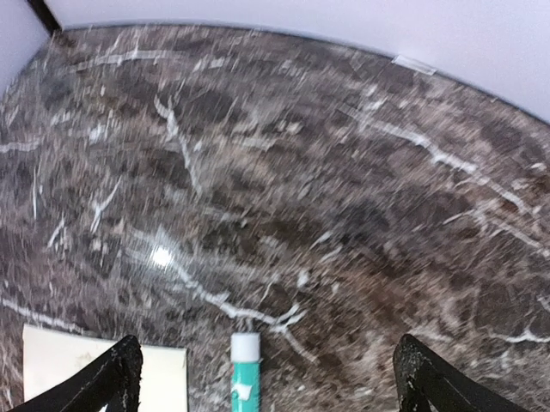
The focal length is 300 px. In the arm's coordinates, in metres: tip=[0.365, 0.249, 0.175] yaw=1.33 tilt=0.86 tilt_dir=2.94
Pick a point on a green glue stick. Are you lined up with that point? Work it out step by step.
Green glue stick: pixel (245, 343)
Going straight down, the gripper lands at: (277, 339)
Gap right in the image ≈ -0.026 m
Gap up in the image ≈ -0.002 m
Image right, in the arm's axes = (cos(yaw), sin(yaw)) = (cos(1.33), sin(1.33)) = (0.238, 0.971)
Image up, in the arm's axes = (-sin(yaw), cos(yaw)) = (-0.971, 0.238)
Move = gap right × image right + gap up × image up = -0.026 × (0.238, 0.971) + (-0.002) × (-0.971, 0.238) = (-0.004, -0.026) m
Target = tip + move = (0.365, 0.249) + (-0.004, -0.026) = (0.361, 0.223) m
Length of the move = √((-0.004)² + (-0.026)²) = 0.026 m
Lined up (within 0.02 m)? 0.026 ≥ 0.02, so no
